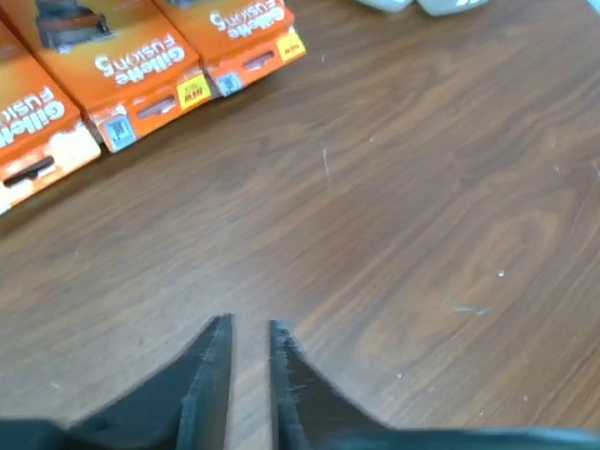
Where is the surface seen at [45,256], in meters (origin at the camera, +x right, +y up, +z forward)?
(-0.180, -0.022, 0.333)

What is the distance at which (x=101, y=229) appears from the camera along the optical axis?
1.161ft

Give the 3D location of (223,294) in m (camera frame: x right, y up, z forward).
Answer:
(-0.059, -0.053, 0.366)

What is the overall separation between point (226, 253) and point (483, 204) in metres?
0.27

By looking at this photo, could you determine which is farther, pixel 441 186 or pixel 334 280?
pixel 441 186

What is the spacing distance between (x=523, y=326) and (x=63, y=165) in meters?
0.41

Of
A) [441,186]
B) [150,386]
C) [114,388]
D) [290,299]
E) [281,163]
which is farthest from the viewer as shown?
[441,186]

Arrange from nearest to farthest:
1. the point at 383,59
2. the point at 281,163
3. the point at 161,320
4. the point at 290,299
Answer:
the point at 161,320 < the point at 290,299 < the point at 281,163 < the point at 383,59

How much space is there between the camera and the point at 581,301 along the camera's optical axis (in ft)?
1.59

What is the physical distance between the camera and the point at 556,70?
620 millimetres

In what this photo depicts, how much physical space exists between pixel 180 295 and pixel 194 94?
0.16 m

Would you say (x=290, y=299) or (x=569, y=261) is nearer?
(x=290, y=299)

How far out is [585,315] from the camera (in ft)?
1.57

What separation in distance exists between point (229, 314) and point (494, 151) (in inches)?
13.28

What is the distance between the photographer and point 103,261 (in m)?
0.34

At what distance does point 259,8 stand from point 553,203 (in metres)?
0.36

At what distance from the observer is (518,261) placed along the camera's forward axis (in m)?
0.48

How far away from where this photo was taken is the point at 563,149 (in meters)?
0.56

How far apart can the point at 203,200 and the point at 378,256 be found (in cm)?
15.7

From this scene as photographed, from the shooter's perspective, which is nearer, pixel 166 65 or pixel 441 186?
pixel 166 65

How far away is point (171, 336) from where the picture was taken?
0.34 meters

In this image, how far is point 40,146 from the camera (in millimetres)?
316

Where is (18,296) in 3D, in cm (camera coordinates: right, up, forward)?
(-19.1, -4.9, 31.7)
